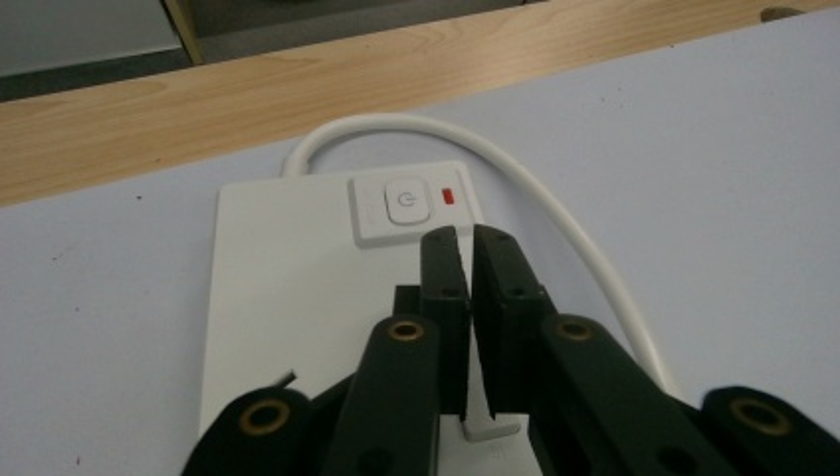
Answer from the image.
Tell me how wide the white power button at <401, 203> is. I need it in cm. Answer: 1.3 cm.
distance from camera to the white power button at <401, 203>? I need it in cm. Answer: 14.0 cm.
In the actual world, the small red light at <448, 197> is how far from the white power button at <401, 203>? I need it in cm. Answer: 1.6 cm.
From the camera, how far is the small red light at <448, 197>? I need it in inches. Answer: 5.6 in.
